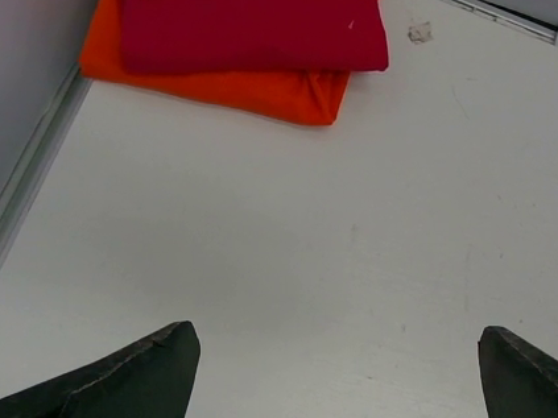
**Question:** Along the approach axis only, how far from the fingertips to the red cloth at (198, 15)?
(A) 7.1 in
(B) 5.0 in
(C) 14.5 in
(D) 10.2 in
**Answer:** C

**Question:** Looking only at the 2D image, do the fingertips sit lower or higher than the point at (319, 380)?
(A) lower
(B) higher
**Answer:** B

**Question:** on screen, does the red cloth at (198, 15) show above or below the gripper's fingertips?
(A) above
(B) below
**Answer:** A

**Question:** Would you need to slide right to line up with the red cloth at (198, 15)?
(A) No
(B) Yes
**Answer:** A

